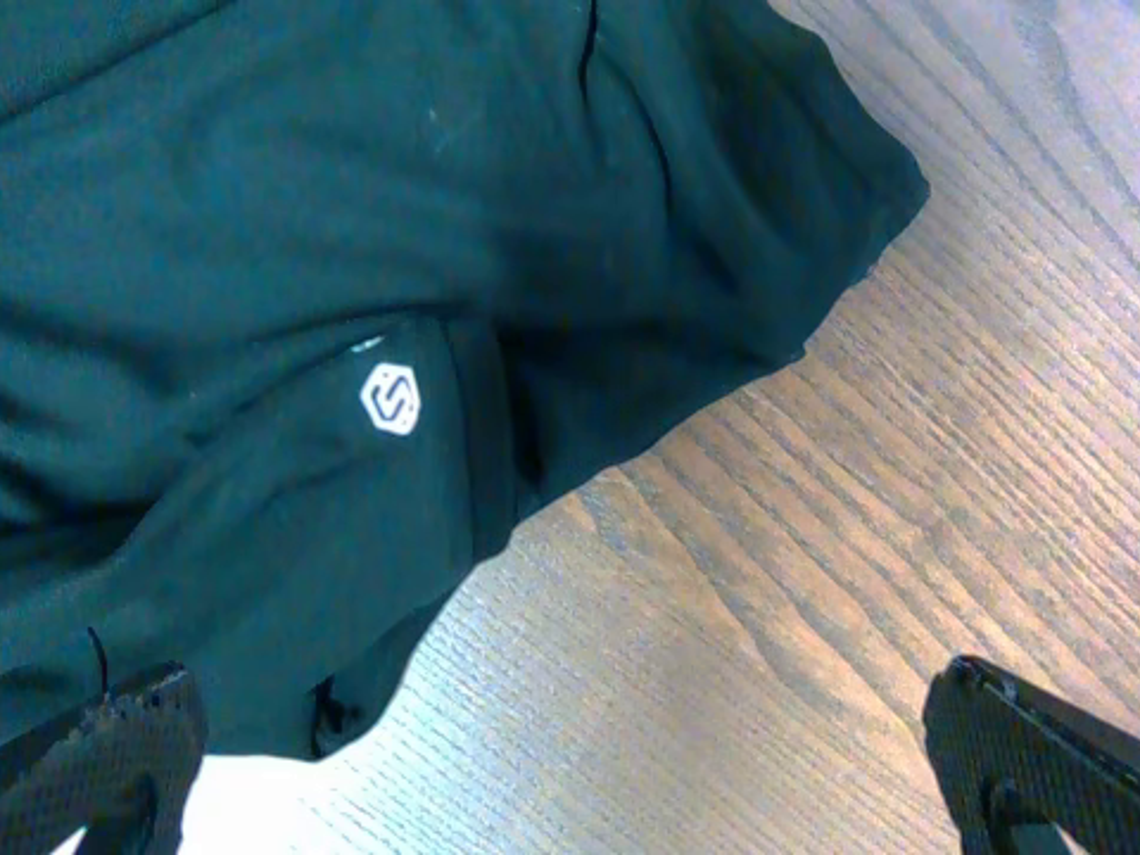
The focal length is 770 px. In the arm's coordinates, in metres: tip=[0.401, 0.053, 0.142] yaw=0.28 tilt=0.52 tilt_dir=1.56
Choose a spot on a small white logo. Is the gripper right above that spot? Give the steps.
Small white logo: at (390, 393)
Where the gripper would land: (495, 561)
Offset right in the image ≈ -0.029 m
Offset up in the image ≈ 0.048 m
Image right, in the arm's axes = (cos(yaw), sin(yaw)) = (cos(0.28), sin(0.28)) = (0.961, 0.276)
Image up, in the arm's axes = (-sin(yaw), cos(yaw)) = (-0.276, 0.961)
Move = offset right × image right + offset up × image up = -0.029 × (0.961, 0.276) + 0.048 × (-0.276, 0.961) = (-0.041, 0.038) m
Goal = tip + move = (0.401, 0.053) + (-0.041, 0.038) = (0.360, 0.091) m
Length of the move = √((-0.041)² + 0.038²) = 0.056 m
Lined up (within 0.02 m)? 0.056 ≥ 0.02, so no
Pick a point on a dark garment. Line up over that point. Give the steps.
Dark garment: at (195, 222)
Where the gripper would land: (495, 561)
Offset right in the image ≈ -0.091 m
Offset up in the image ≈ 0.101 m
Image right, in the arm's axes = (cos(yaw), sin(yaw)) = (cos(0.28), sin(0.28)) = (0.961, 0.276)
Image up, in the arm's axes = (-sin(yaw), cos(yaw)) = (-0.276, 0.961)
Move = offset right × image right + offset up × image up = -0.091 × (0.961, 0.276) + 0.101 × (-0.276, 0.961) = (-0.115, 0.072) m
Goal = tip + move = (0.401, 0.053) + (-0.115, 0.072) = (0.286, 0.125) m
Length of the move = √((-0.115)² + 0.072²) = 0.136 m
Lined up to begin with (within 0.02 m)? 0.136 ≥ 0.02, so no
